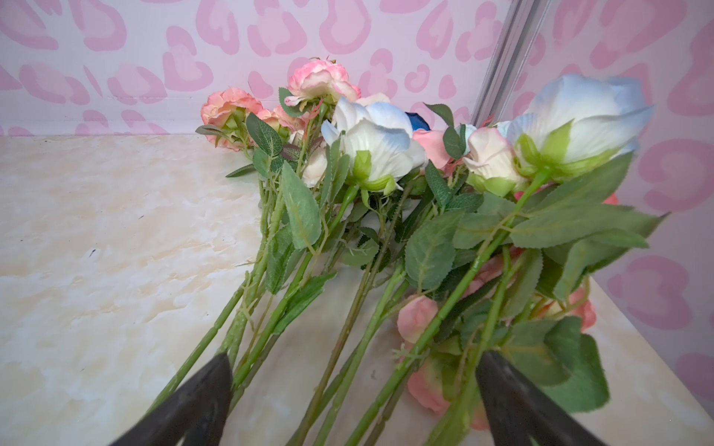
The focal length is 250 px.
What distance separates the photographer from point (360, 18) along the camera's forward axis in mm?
340

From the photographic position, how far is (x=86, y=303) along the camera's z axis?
19.6 cm

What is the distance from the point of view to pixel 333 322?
0.638 ft

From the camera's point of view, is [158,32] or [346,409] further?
[158,32]

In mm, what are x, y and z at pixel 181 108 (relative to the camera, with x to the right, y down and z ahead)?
(-269, -168, 387)

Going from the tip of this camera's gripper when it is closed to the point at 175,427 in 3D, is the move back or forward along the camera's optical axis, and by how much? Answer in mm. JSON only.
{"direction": "back", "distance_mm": 29}

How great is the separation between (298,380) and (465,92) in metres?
0.455

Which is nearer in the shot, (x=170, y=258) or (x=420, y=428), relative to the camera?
(x=420, y=428)

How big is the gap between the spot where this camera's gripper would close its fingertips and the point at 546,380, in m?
0.079

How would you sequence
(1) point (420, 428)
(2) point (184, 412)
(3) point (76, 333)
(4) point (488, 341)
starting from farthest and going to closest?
(3) point (76, 333) > (1) point (420, 428) > (4) point (488, 341) > (2) point (184, 412)

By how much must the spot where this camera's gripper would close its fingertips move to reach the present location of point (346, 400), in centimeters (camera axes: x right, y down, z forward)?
(-0.4, 5.5, 6.6)

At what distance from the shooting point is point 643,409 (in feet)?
0.543

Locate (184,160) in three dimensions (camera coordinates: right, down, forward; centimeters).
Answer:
(-22.7, -8.0, 33.3)

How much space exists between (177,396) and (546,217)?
19.4 centimetres

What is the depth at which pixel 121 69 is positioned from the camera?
346mm

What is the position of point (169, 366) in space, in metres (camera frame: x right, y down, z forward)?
(-0.126, 0.090, 0.169)

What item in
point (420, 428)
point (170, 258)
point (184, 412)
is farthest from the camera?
point (170, 258)

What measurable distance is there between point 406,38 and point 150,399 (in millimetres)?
457

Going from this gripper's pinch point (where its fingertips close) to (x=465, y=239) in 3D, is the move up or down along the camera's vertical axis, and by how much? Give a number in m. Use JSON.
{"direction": "up", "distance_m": 0.041}

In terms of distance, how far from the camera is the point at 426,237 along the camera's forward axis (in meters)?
0.163

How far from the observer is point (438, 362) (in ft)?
0.485

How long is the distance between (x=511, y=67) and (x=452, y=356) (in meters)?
0.415

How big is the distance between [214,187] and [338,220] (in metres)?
0.200

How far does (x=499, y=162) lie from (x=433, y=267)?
10.3cm

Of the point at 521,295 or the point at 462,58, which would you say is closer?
the point at 521,295

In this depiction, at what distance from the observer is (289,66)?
36.8 cm

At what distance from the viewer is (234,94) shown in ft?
1.015
